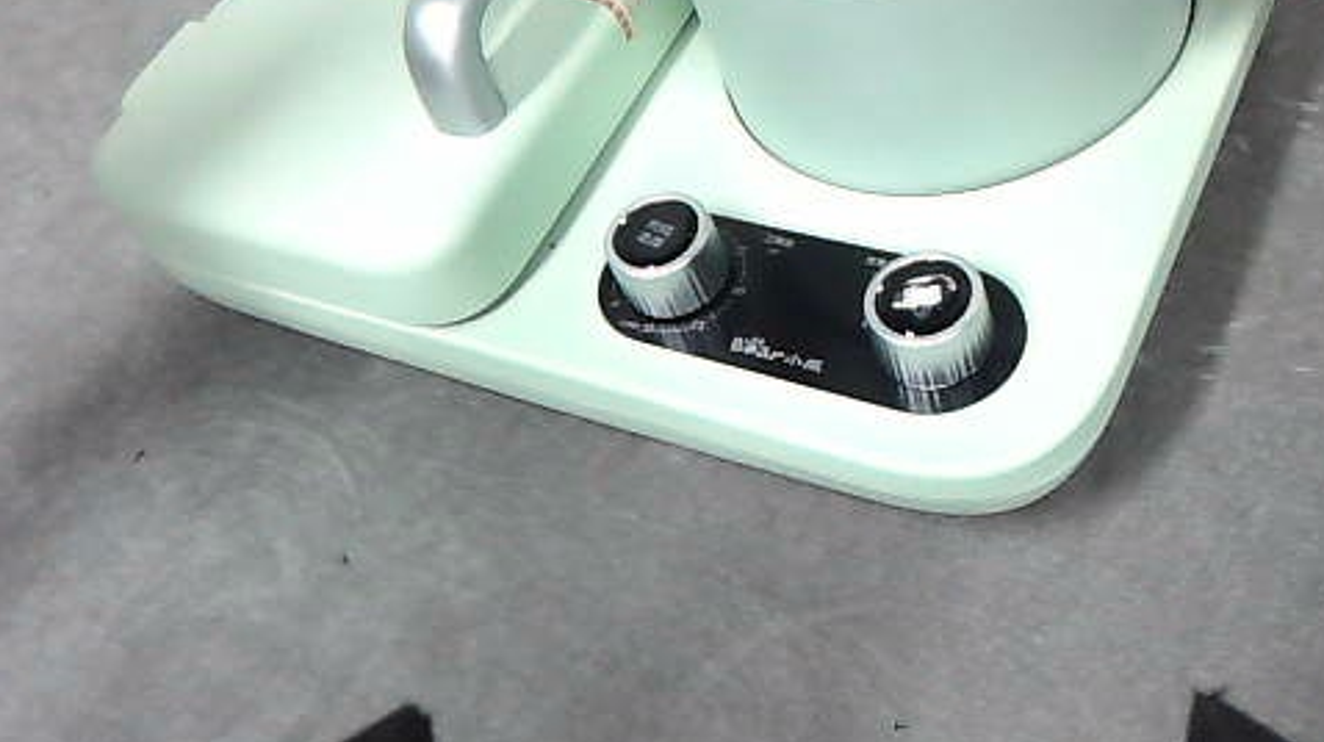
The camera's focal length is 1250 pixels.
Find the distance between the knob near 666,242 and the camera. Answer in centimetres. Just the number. 36.3
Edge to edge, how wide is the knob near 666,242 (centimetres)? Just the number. 3.2
